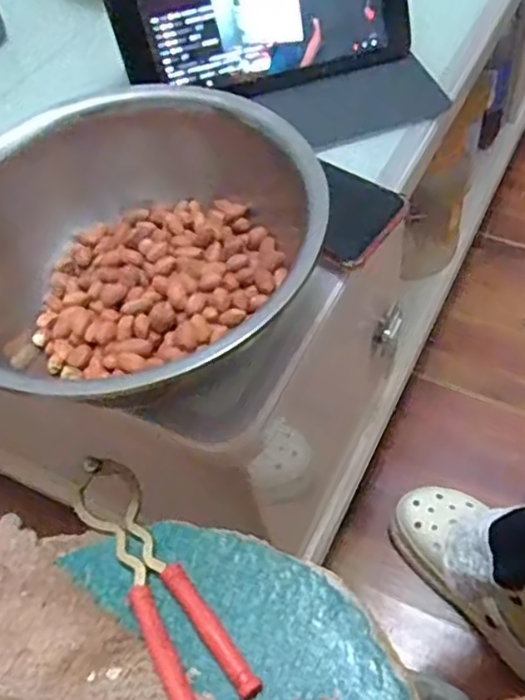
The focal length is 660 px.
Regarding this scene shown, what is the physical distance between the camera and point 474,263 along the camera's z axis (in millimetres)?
1019

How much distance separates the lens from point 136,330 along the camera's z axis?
0.403m

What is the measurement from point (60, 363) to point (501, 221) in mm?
866

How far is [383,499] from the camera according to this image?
818 mm

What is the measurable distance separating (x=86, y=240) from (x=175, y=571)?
0.237m

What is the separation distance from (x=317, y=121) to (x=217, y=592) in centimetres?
41.0

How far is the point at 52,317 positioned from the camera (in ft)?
1.431

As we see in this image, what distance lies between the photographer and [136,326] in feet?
1.320

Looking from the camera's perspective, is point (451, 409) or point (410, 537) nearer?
point (410, 537)

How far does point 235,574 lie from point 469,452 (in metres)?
0.570

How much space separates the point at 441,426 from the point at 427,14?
0.699 meters

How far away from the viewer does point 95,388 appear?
1.035ft

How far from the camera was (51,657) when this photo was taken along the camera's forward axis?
33.8cm

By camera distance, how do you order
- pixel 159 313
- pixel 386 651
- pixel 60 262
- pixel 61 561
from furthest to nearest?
pixel 60 262 → pixel 159 313 → pixel 61 561 → pixel 386 651

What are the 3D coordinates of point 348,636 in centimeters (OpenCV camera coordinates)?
(4.3, 14.1, 32.4)

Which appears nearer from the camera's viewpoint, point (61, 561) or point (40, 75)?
point (61, 561)

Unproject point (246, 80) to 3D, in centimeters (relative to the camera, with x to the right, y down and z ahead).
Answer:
(-1.2, -22.7, 56.4)

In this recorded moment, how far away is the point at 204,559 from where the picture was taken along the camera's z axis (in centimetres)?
35.6

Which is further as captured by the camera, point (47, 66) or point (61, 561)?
point (47, 66)

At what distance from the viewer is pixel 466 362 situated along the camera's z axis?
921 millimetres

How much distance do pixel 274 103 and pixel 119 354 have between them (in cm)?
29.4

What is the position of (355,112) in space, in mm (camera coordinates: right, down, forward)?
(83, -209, 582)

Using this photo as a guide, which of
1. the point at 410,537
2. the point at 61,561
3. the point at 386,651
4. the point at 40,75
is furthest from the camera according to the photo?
the point at 410,537
